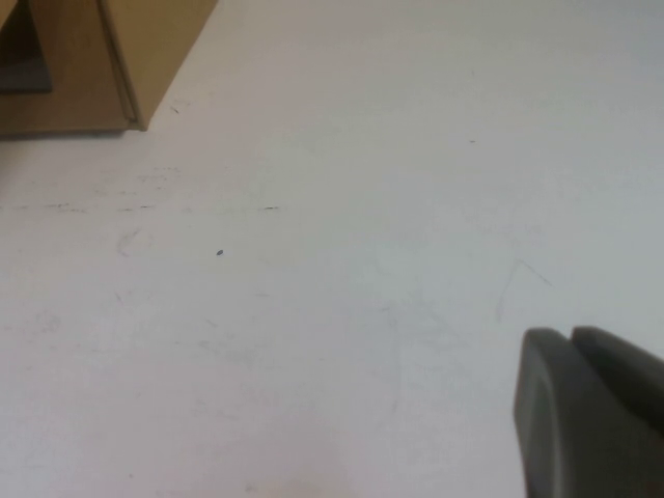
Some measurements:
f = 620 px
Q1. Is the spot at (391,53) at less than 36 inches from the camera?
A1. yep

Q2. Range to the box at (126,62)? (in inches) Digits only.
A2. 16.1

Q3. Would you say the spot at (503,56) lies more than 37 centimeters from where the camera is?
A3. yep

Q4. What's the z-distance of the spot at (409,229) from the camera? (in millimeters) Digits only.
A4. 343

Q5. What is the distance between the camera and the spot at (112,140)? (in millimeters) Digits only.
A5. 436

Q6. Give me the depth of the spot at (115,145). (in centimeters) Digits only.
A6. 43.1

